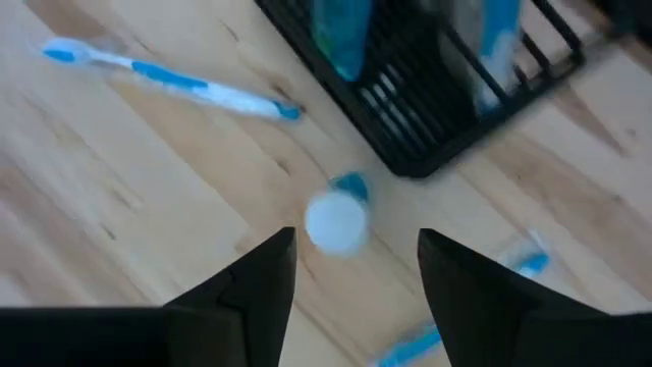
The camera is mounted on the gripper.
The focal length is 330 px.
Of the white cap and the toothbrush seen at 71,51, the shallower in depth is the white cap.
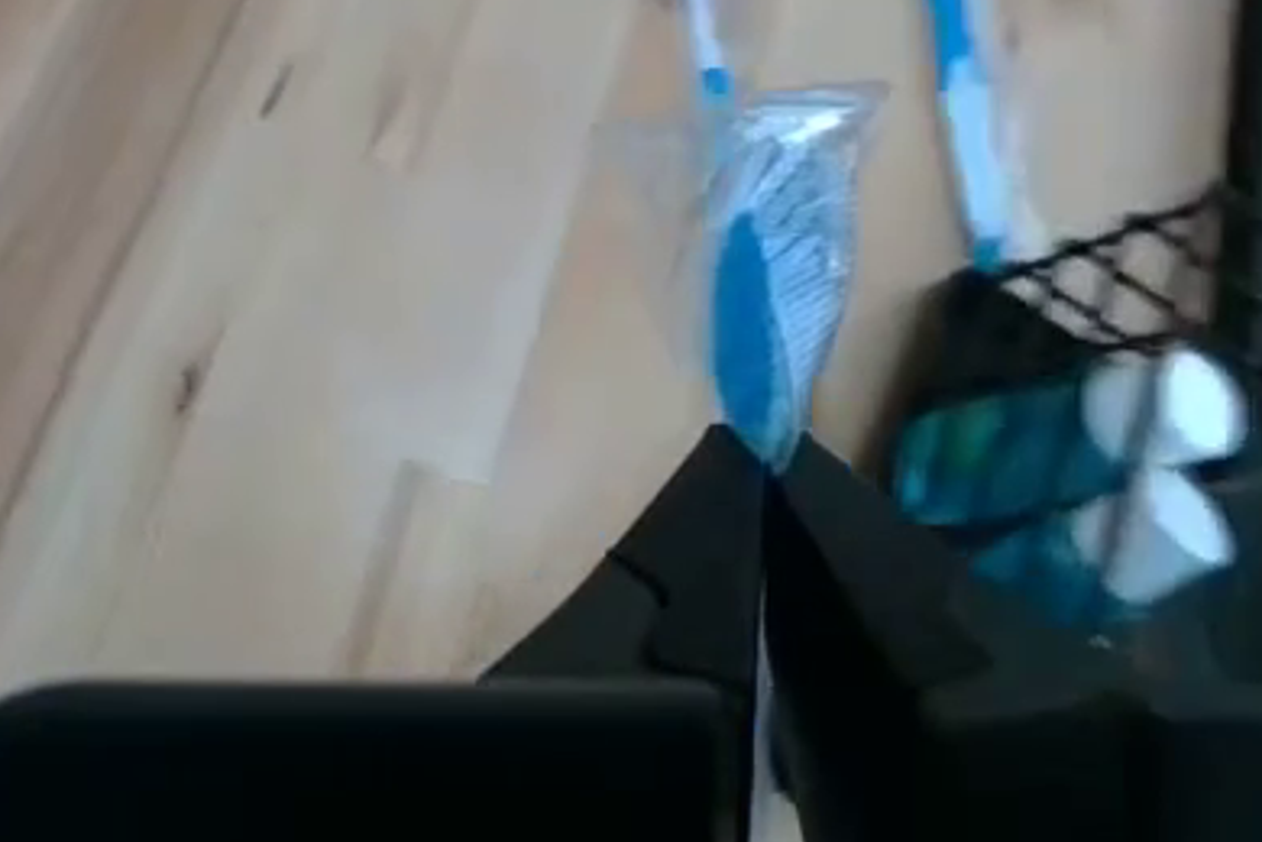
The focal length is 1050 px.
Of the plastic-wrapped toothbrush seen at 998,218 and the white cap seen at 1198,412, the shallower in depth is the white cap.
